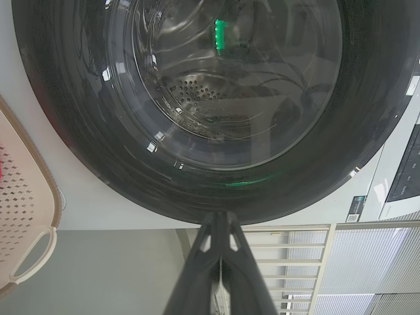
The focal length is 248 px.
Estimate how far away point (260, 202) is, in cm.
39.7
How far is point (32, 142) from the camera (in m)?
0.389
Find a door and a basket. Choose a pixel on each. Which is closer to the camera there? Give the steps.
Door: at (62, 117), depth ≈ 32.8 cm
Basket: at (21, 198), depth ≈ 41.6 cm
Compare the depths: 32.8 < 41.6
Answer: door
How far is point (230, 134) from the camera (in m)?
0.406
